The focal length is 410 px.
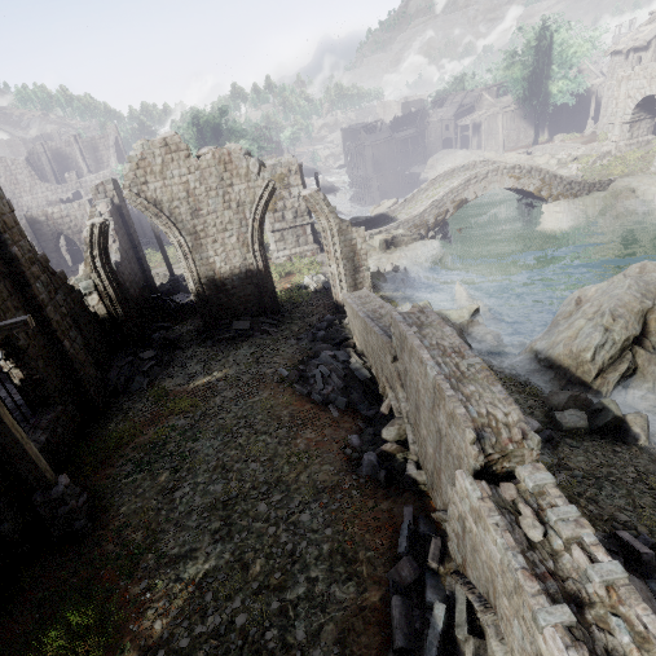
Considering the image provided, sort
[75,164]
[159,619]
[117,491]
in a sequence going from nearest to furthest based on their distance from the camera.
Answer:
[159,619], [117,491], [75,164]

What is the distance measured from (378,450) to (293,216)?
21.3 meters

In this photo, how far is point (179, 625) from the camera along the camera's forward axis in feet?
20.4

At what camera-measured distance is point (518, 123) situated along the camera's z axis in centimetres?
5915

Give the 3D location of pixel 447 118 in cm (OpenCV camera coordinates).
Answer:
(1958, -3427, 7110)

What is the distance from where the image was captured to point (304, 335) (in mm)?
16426

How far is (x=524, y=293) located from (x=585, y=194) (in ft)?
52.9

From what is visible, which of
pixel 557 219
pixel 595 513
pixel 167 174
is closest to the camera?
pixel 595 513

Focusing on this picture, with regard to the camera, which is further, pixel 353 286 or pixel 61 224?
pixel 61 224

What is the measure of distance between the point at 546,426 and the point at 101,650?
1024 centimetres

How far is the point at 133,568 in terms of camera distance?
740 centimetres

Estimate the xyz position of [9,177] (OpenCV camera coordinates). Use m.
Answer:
(-36.85, -17.21, 48.70)

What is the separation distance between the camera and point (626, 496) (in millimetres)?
7691

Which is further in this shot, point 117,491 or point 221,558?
point 117,491

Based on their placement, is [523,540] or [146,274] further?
[146,274]

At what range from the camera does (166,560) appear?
7.42m

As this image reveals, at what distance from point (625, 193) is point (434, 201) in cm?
1338

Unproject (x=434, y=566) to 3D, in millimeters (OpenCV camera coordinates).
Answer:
(1580, 3555, 5958)

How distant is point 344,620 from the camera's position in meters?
5.80

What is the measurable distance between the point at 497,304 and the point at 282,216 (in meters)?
14.2

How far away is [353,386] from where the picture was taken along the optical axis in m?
12.0

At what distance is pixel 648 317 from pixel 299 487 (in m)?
12.2

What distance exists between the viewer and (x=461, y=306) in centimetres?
2096
